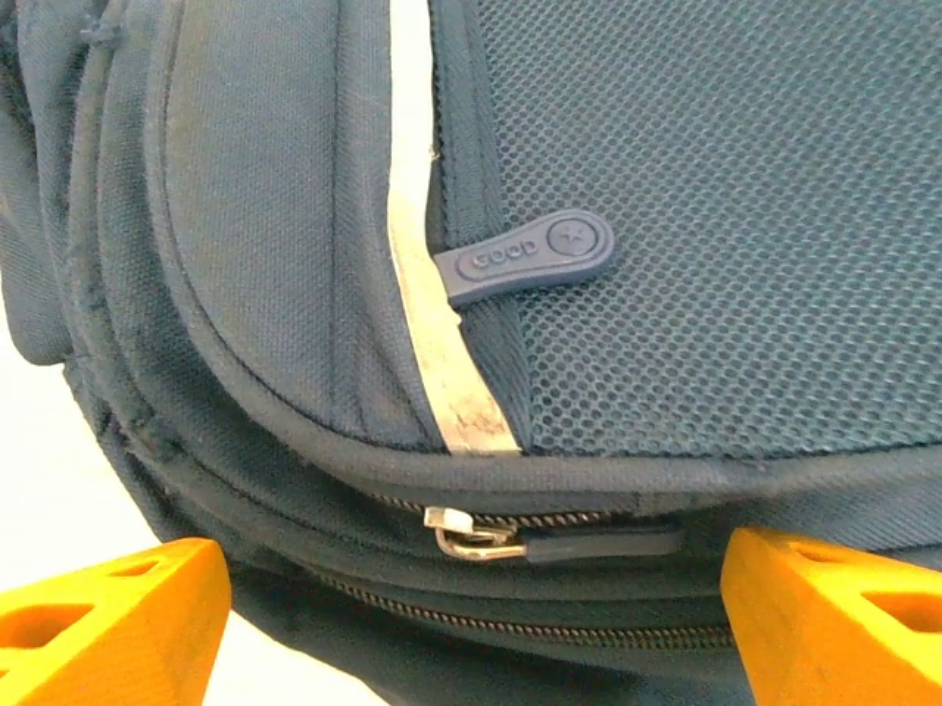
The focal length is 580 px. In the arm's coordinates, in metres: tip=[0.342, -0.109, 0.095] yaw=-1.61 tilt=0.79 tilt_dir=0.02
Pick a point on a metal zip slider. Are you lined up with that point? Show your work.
Metal zip slider: at (465, 540)
Spot straight below the gripper: (469, 558)
Error right in the image ≈ 0.000 m
Error up in the image ≈ 0.003 m
Image right, in the arm's axes = (cos(yaw), sin(yaw)) = (cos(-1.61), sin(-1.61)) = (-0.039, -0.999)
Image up, in the arm's axes = (-sin(yaw), cos(yaw)) = (0.999, -0.039)
Move = error right × image right + error up × image up = 0.000 × (-0.039, -0.999) + 0.003 × (0.999, -0.039) = (0.003, 0.000) m
Target = tip + move = (0.342, -0.109) + (0.003, 0.000) = (0.345, -0.109) m
Distance to move = √(0.003² + 0.000²) = 0.003 m
Lined up (within 0.02 m)? 0.003 < 0.02, so yes
